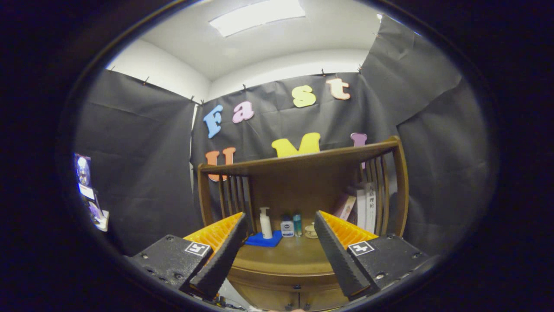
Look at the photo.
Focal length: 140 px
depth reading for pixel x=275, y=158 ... 12.4 inches.
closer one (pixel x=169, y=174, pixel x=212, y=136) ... Pixel x=169, y=174.
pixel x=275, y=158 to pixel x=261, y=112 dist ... 33.4 inches.
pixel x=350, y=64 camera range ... 47.1 inches.
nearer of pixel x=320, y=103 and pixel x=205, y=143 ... Pixel x=320, y=103.
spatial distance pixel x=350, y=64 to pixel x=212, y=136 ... 73.7 inches.
